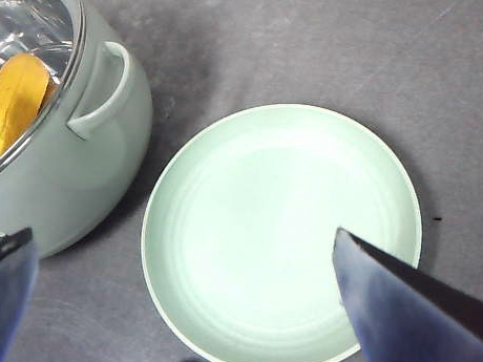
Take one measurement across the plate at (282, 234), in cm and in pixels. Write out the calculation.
True size ≈ 19.7 cm
Opposite edges: (196, 352), (356, 123)
Apparent size = √((356 − 196)² + (352 − 123)²) = 279 px
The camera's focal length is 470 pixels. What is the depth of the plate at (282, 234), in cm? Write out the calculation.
Depth = focal length × true size / apparent size = 470 × 19.7 / 279 = 33.2 cm
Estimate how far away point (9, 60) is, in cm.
45.0
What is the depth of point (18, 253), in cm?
11.4
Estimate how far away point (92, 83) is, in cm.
33.7
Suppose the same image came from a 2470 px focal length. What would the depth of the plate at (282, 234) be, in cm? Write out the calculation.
Depth = focal length × true size / apparent size = 2470 × 19.7 / 279 = 174.4 cm
